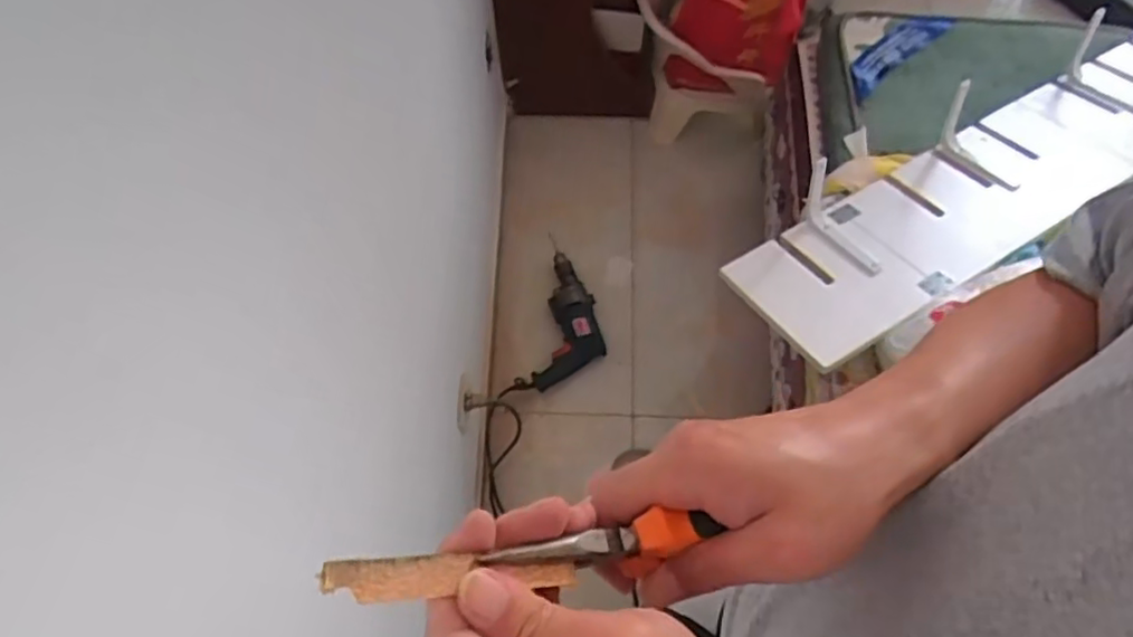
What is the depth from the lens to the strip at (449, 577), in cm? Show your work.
Edges: (318, 584), (574, 569)
Physical span parallel to the image plane ≈ 9.5 cm
Apparent span = √((574 − 318)² + (584 − 569)²) = 256 px
Focal length ≈ 720 px
Distance = focal length × physical span ÷ apparent span = 720 × 9.5 ÷ 256 = 26.7 cm
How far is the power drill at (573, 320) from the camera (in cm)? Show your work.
Edges: (564, 253), (540, 391)
Physical span parallel to the image plane ≈ 31.5 cm
Apparent span = √((564 − 540)² + (391 − 253)²) = 140 px
Distance = focal length × physical span ÷ apparent span = 720 × 31.5 ÷ 140 = 162.0 cm
